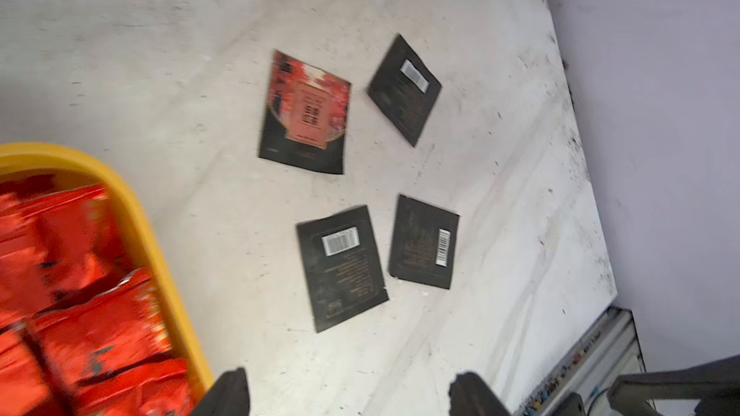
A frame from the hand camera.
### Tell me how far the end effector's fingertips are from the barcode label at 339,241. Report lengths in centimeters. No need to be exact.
25

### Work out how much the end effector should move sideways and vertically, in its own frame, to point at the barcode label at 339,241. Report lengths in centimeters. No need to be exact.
left 1, then down 11

